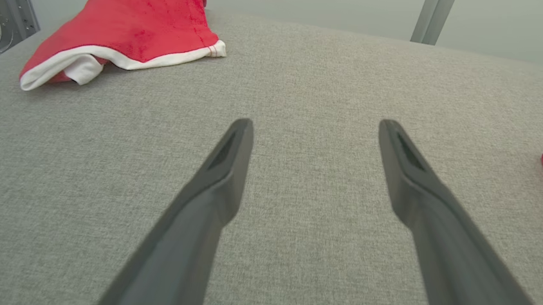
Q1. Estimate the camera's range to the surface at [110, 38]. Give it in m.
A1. roughly 0.280 m

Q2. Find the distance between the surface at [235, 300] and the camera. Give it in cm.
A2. roughly 17.3 cm

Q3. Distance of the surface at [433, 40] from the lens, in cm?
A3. roughly 72.3 cm

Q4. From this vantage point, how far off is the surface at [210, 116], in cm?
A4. roughly 25.8 cm

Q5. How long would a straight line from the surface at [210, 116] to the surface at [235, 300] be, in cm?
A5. roughly 13.8 cm

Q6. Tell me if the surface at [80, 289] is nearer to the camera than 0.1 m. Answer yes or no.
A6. no

